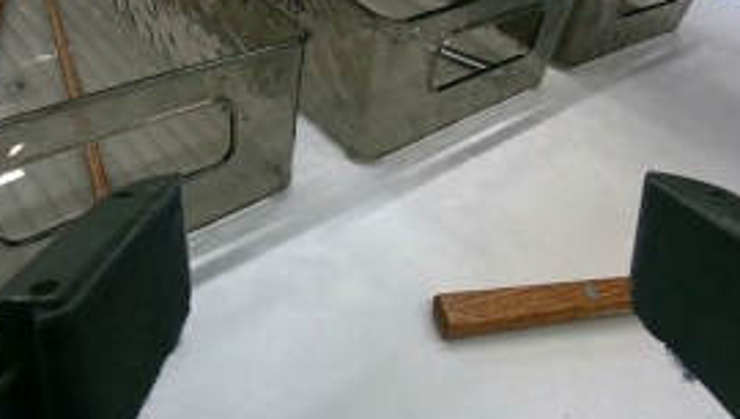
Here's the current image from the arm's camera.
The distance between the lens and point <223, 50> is 26.5cm.
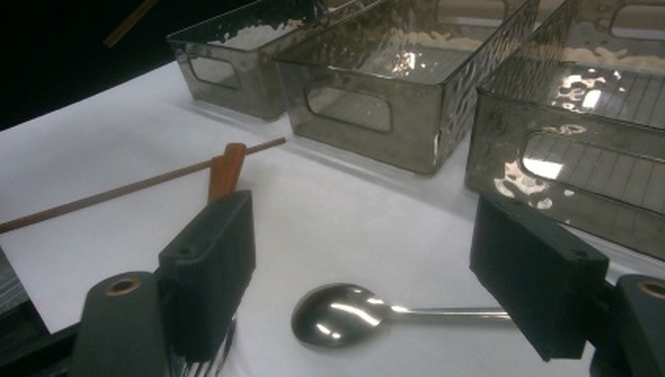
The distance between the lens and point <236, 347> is 18.3cm.
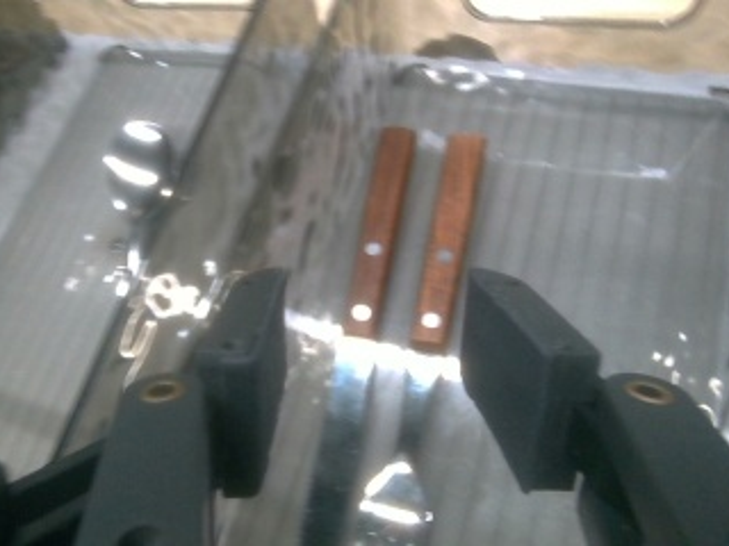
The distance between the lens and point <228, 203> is 18.2cm.
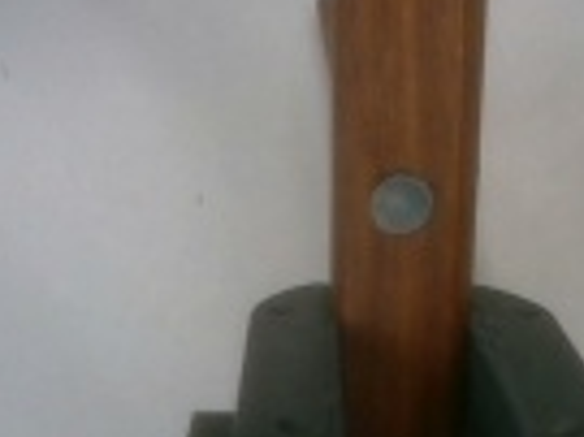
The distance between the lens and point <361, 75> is 8.0cm.
